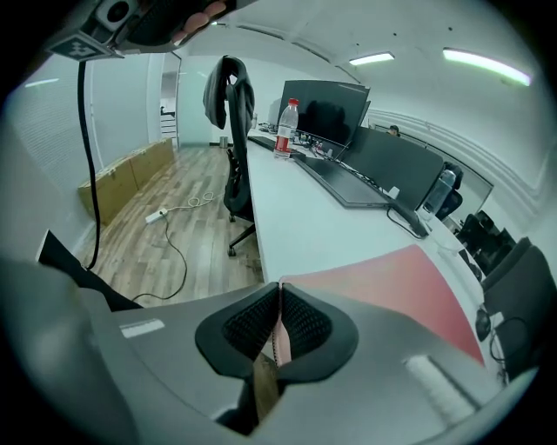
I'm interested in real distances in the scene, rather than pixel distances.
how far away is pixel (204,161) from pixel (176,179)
Approximately 33.5 in.
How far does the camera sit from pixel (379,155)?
Approximately 19.1 in.
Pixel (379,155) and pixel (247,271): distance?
Approximately 40.3 in.
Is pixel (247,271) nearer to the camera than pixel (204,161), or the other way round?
Pixel (247,271).
